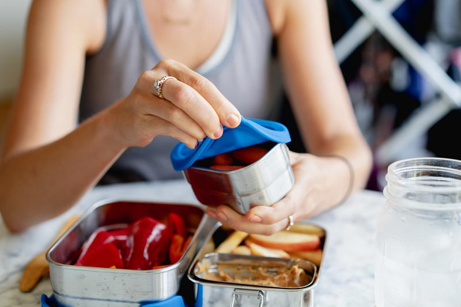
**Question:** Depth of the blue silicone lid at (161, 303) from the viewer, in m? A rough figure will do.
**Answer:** 0.59

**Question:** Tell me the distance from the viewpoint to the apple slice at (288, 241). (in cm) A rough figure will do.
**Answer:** 70

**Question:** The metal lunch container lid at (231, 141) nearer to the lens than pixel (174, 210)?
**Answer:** yes

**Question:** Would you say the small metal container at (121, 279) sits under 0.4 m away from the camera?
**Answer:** no

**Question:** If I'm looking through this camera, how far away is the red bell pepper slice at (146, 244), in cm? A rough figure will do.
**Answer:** 66

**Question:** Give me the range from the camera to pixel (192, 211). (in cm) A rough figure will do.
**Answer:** 75

